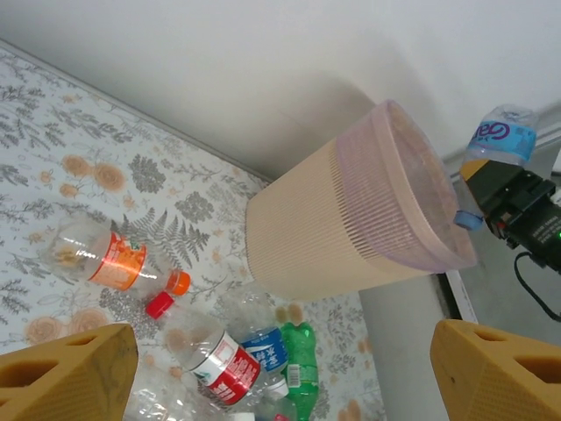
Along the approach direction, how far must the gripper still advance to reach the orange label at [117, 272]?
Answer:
The orange label at [117, 272]: 22.7 centimetres.
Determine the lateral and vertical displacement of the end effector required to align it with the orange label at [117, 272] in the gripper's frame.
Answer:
Move the gripper 17.1 centimetres left and 14.1 centimetres down.
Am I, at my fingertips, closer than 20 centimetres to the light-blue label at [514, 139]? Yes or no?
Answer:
No.
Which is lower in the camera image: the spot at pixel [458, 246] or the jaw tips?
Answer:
In the camera image, the jaw tips appear lower than the spot at pixel [458, 246].
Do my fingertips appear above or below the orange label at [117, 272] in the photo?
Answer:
The fingertips appear below the orange label at [117, 272] in the photo.
